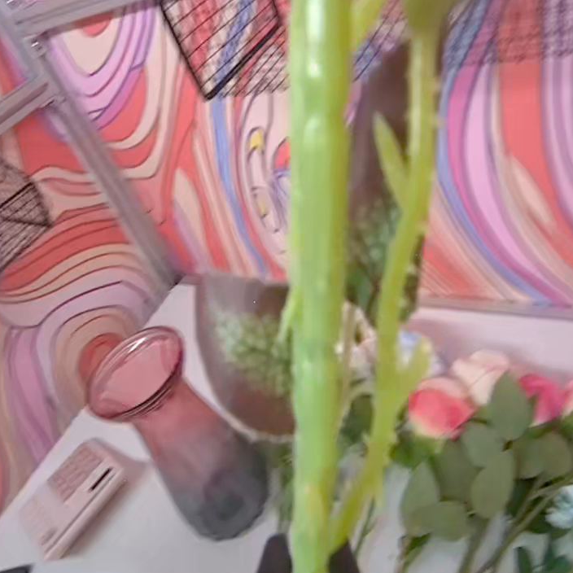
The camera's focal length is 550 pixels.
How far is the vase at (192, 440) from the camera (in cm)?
56.0
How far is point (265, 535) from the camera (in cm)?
57.1
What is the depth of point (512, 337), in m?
0.650
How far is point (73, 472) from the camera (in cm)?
71.4
